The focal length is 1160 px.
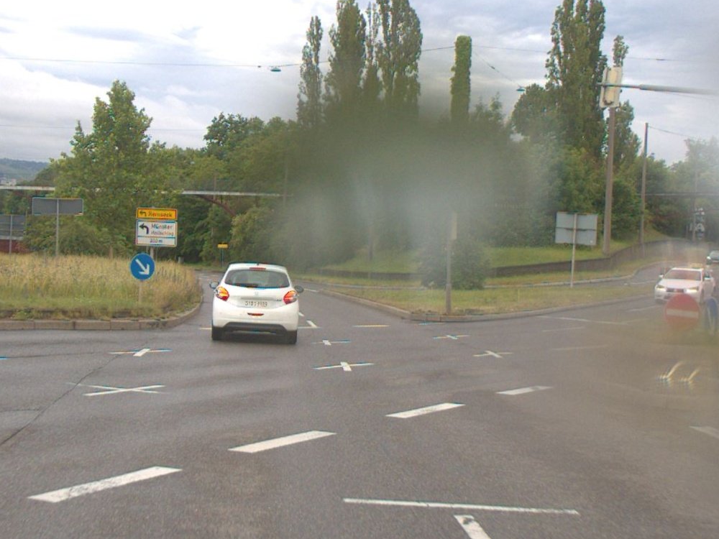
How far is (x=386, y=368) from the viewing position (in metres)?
18.3

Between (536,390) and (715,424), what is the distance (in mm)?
3443

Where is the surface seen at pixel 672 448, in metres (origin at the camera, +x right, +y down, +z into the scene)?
(2.77, 1.52, 10.55)

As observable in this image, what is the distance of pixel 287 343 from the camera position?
22205 millimetres

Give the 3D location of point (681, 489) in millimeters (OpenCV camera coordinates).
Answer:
(2321, 1519, 8605)

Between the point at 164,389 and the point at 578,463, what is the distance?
5.86m

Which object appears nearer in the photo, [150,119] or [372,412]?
[372,412]

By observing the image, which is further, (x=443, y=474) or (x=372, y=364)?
(x=372, y=364)

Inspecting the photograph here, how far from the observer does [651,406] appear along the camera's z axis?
1418 centimetres

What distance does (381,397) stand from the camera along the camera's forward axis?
1405cm

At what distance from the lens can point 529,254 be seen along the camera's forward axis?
73617 mm

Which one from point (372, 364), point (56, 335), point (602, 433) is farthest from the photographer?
point (56, 335)

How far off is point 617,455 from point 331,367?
322 inches

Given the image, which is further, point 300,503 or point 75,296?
point 75,296

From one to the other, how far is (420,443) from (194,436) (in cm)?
201

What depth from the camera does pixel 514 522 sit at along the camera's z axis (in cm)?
720

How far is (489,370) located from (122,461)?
10.7 meters

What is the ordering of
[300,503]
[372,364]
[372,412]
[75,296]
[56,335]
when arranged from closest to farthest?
1. [300,503]
2. [372,412]
3. [372,364]
4. [56,335]
5. [75,296]

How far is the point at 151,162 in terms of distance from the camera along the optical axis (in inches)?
2651

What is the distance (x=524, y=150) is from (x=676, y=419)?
6839 centimetres

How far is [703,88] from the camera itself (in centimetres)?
2869

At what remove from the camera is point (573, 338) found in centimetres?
2924

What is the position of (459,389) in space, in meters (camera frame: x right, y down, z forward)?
(1.29, 1.50, 15.32)
